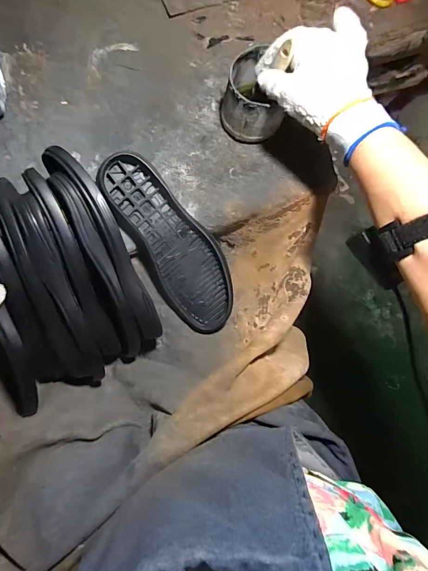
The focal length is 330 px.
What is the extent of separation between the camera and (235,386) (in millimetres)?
461

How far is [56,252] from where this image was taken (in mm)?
348

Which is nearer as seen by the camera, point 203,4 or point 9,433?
point 9,433

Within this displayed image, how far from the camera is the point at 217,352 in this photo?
0.482 meters

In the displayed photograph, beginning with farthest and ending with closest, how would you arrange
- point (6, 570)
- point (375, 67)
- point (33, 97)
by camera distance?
point (375, 67), point (33, 97), point (6, 570)

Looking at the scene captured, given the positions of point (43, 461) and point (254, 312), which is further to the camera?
point (254, 312)

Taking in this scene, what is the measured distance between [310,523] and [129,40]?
0.645m

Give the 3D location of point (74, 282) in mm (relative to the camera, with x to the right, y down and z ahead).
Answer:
(-166, -4, 370)

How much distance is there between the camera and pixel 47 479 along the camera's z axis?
0.420m

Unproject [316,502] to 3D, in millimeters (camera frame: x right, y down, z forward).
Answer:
(71, 154, 253)

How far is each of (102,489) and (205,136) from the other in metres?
0.518

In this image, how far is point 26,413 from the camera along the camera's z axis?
0.404 m

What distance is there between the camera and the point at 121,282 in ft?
1.302

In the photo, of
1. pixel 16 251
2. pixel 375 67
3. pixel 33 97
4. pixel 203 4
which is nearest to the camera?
pixel 16 251

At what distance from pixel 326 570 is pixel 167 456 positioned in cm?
20.6

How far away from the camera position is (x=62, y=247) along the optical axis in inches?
13.75

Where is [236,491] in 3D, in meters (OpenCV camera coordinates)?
(0.015, 0.159, 0.266)

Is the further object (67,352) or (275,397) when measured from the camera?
(275,397)

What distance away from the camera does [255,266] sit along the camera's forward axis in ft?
1.854

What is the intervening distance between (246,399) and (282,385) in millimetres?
62

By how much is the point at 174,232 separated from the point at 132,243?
63mm

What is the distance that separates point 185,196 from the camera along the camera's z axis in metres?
0.471
